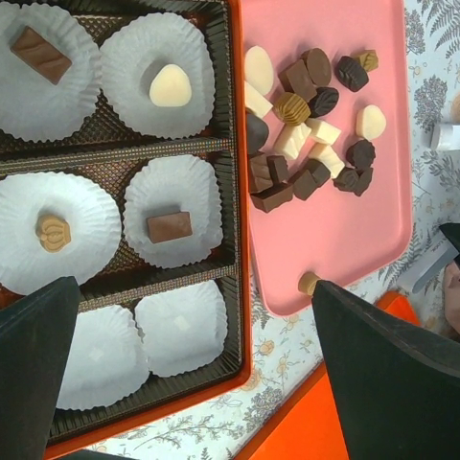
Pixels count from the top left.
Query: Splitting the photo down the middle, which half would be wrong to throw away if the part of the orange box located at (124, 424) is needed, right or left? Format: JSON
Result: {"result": "left"}
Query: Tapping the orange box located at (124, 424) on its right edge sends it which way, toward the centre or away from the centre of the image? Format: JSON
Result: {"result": "away from the centre"}
